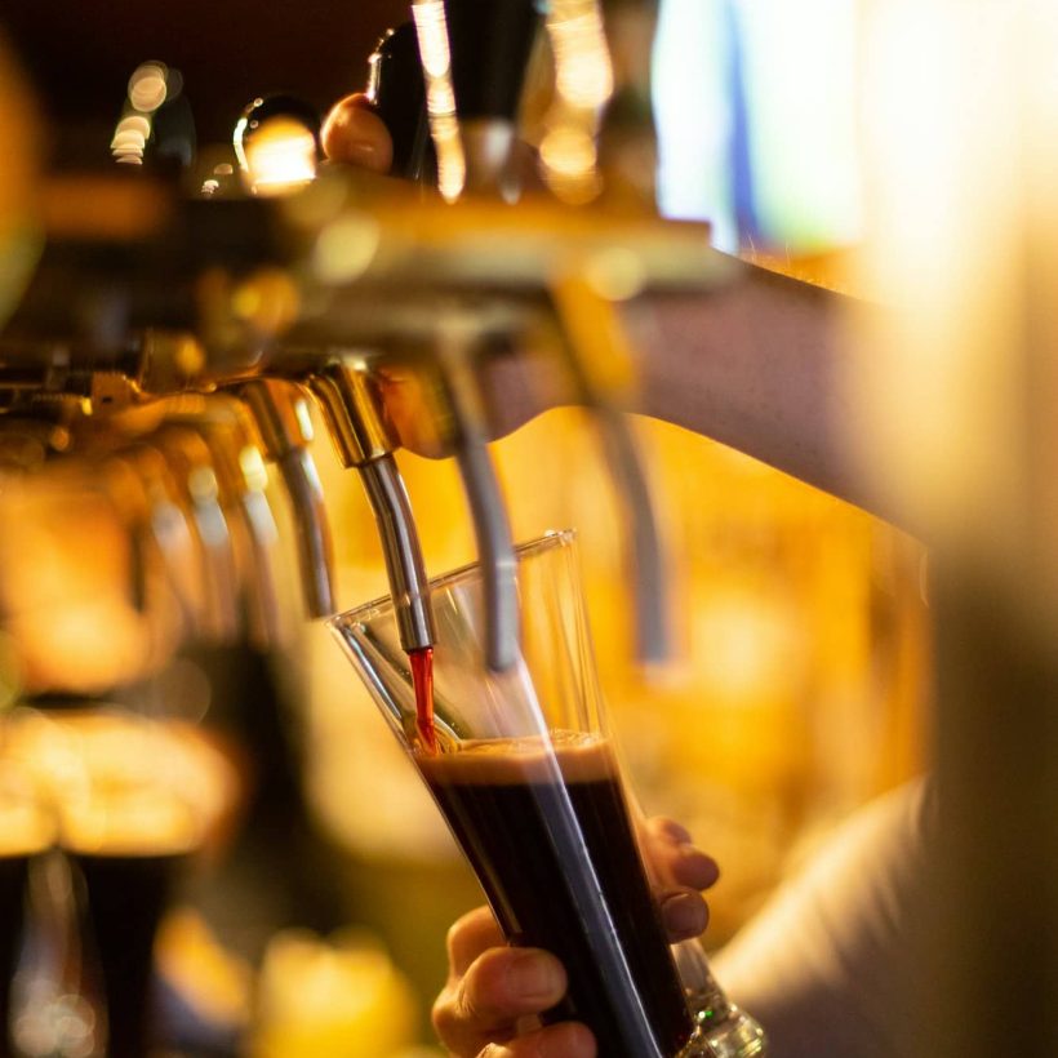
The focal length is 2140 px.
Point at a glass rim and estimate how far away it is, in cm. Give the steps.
Location: (453, 578)
Endpoints: (327, 625), (574, 529)
Size in the image = sqrt((574 - 327)^2 + (625 - 529)^2) = 265 px
Actual size ≈ 9.0 cm
Depth = focal length * actual size / size in the image = 2140 * 9.0 / 265 = 72.7 cm
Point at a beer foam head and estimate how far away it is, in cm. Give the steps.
Location: (524, 760)
Endpoints: (418, 763), (612, 755)
Size in the image = sqrt((612 - 418)^2 + (763 - 755)^2) = 194 px
Actual size ≈ 6.6 cm
Depth = focal length * actual size / size in the image = 2140 * 6.6 / 194 = 72.8 cm
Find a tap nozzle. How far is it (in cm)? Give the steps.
Location: (381, 487)
Endpoints: (337, 358), (430, 644)
Size in the image = sqrt((430 - 337)^2 + (644 - 358)^2) = 301 px
Actual size ≈ 9.3 cm
Depth = focal length * actual size / size in the image = 2140 * 9.3 / 301 = 66.1 cm
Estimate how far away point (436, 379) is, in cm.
63.0
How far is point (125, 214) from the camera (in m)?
0.56
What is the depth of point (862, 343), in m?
0.81
